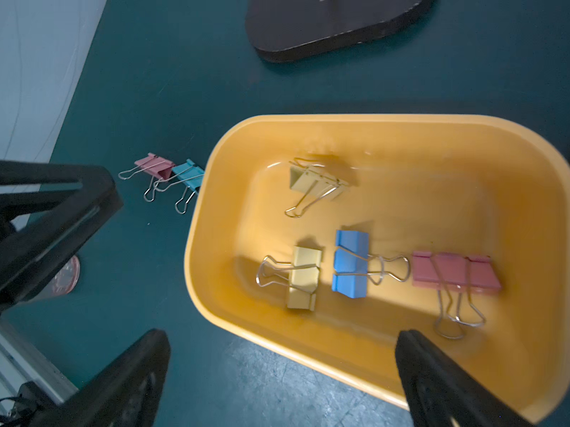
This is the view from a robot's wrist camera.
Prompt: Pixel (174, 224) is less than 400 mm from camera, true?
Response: yes

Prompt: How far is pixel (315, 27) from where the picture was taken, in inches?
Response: 10.6 in, roughly.

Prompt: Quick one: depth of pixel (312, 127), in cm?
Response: Its depth is about 20.5 cm.

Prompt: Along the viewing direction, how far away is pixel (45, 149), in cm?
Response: Around 45.9 cm.

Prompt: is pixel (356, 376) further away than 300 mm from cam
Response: no

